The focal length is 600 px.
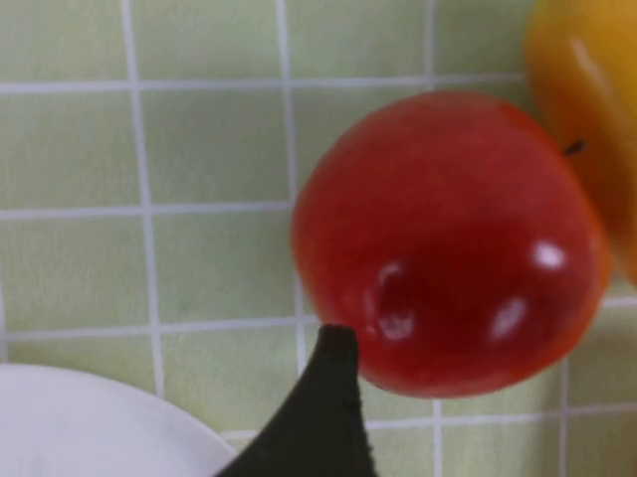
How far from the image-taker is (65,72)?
0.188 meters

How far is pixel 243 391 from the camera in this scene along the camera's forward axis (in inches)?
8.06

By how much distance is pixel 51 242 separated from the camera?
0.193m

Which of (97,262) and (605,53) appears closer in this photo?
(605,53)

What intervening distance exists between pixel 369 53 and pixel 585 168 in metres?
0.076

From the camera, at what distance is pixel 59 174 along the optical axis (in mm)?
191

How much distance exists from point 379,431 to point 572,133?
0.116 metres

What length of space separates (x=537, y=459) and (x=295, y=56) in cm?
16.5

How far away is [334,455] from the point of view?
6.9 centimetres

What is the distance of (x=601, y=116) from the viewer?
15.8cm

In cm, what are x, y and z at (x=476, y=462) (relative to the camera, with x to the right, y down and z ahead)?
(5.7, 7.5, 21.7)

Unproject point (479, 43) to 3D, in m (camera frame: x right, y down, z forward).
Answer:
(0.054, -0.069, 0.201)

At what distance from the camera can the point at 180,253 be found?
0.198m

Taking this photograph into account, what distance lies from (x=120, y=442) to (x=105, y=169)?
0.089 metres

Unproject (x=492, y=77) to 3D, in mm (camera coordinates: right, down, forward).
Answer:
(59, -59, 203)

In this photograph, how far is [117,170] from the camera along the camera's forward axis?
0.193m

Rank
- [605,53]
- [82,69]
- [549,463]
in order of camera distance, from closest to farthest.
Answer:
[605,53]
[82,69]
[549,463]

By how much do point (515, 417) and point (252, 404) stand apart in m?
0.093

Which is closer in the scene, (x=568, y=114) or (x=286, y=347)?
(x=568, y=114)

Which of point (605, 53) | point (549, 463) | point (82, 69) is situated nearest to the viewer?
point (605, 53)

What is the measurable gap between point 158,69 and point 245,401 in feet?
0.369

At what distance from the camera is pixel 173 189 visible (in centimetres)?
19.5

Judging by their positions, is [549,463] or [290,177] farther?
[549,463]
